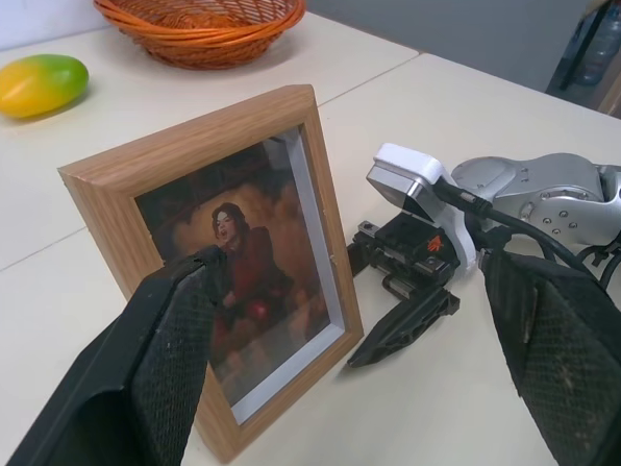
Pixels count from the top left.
Q1. Say which is more distant from the camera: the spot at pixel (129, 147) or the spot at pixel (302, 312).
A1. The spot at pixel (302, 312)

Q2. What's the camera's distance to the spot at pixel (368, 341)? In meters, please.
A2. Approx. 0.253 m

Q3. Please report the distance between the lens and the spot at pixel (227, 111). In meters, please.
A3. Approx. 0.178 m

